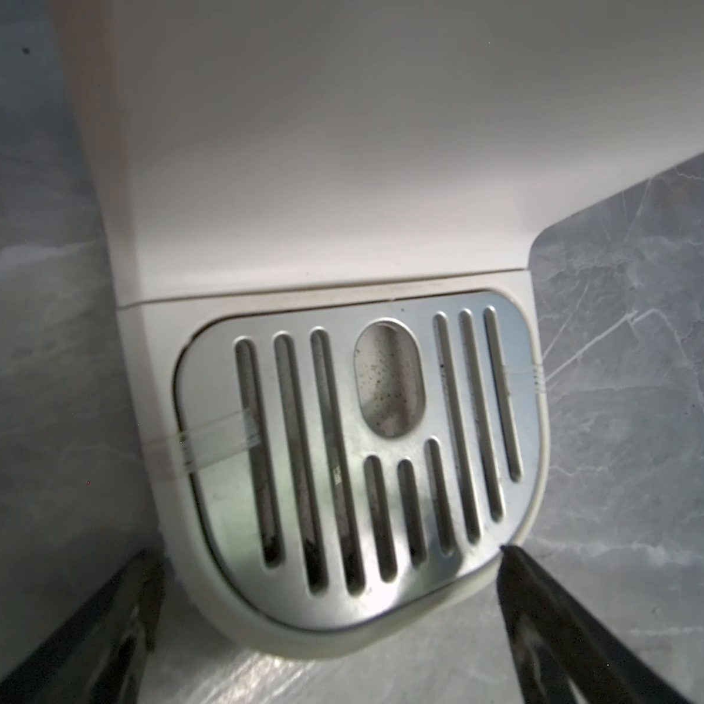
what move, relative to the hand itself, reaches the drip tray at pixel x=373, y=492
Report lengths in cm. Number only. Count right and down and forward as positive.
(1.0, -1.4, 0.9)

